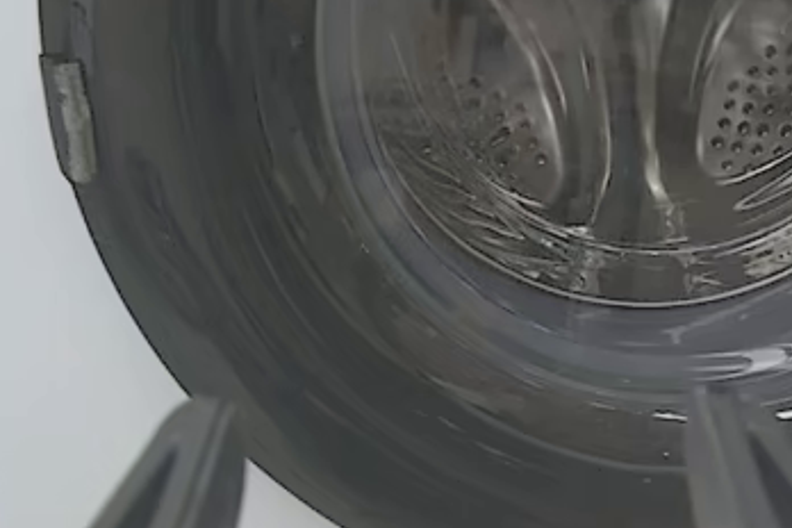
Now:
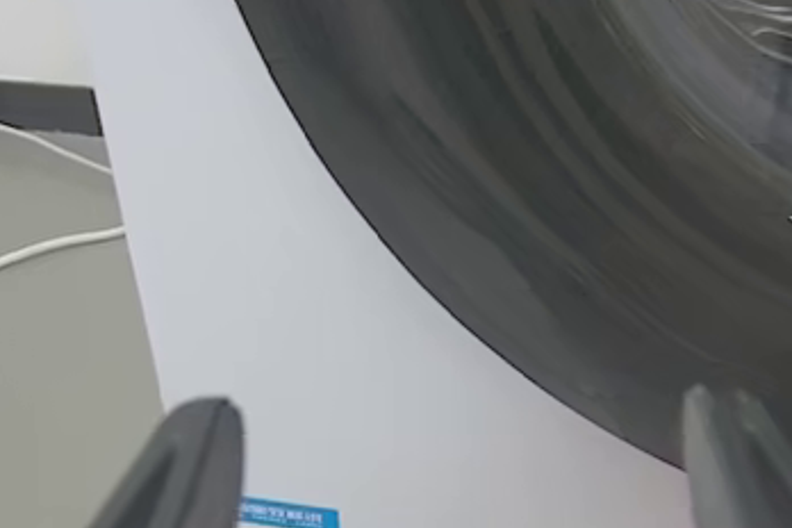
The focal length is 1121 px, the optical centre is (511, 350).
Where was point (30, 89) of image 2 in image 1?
out of view
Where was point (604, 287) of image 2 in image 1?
[369, 452]
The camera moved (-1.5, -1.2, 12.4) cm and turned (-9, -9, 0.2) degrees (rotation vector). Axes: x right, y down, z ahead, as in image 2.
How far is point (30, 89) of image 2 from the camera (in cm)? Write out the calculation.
Match in image 1: out of view, so can't triangulate
Depth by eye ≈ 110.5 cm
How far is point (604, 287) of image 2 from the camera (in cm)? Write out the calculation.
Match in image 1: (369, 452)
Lens distortion: small
Corrected for the turn = (369, 452) rotated by (9, 9, -0.2) degrees = (546, 275)
Disparity in x = 546 - 604 = -58 px
Pixels from centre = 546 - 511 = 35 px
Depth = (focal length · move right - pixels from centre · move ahead) / disparity = (1121 · (-1.5) - 35 · 12.4) / (-58) = (-1681.5 - 434) / (-58) = -2115.5 / (-58) = 36.5 cm
